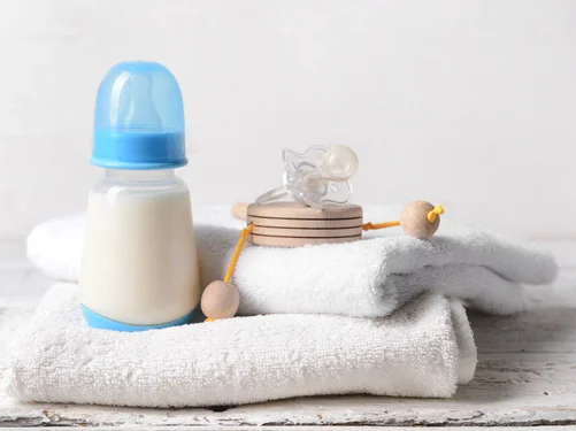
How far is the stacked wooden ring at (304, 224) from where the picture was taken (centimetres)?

67.1

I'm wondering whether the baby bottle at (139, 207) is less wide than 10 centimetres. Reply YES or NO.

YES.

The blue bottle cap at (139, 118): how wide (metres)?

0.046

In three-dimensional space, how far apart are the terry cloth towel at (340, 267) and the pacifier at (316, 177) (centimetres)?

7.6

